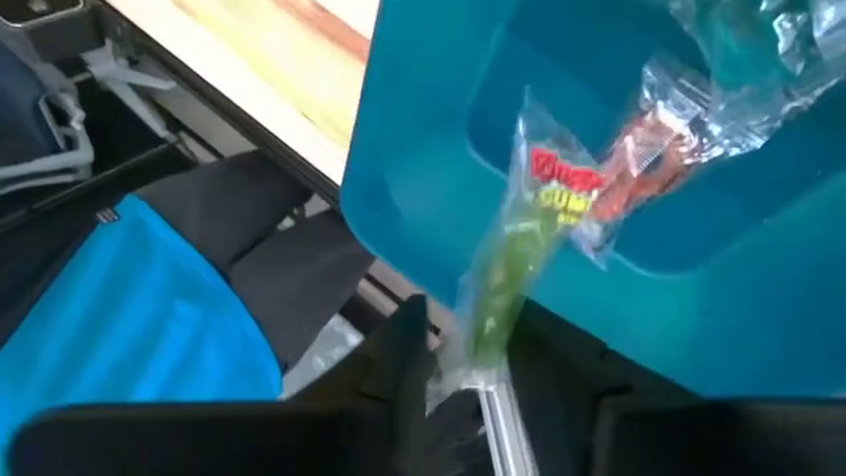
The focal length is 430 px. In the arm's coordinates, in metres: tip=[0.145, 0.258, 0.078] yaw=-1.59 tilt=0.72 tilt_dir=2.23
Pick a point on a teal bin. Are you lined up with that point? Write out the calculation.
Teal bin: at (759, 210)
Spot straight below the gripper: (472, 310)
Gap right in the image ≈ 0.056 m
Gap up in the image ≈ 0.000 m
Image right, in the arm's axes = (cos(yaw), sin(yaw)) = (cos(-1.59), sin(-1.59)) = (-0.019, -1.000)
Image up, in the arm's axes = (-sin(yaw), cos(yaw)) = (1.000, -0.019)
Move = gap right × image right + gap up × image up = 0.056 × (-0.019, -1.000) + 0.000 × (1.000, -0.019) = (-0.001, -0.056) m
Target = tip + move = (0.145, 0.258) + (-0.001, -0.056) = (0.144, 0.202) m
Distance to move = √((-0.001)² + (-0.056)²) = 0.056 m
Lined up (within 0.02 m)? 0.056 ≥ 0.02, so no
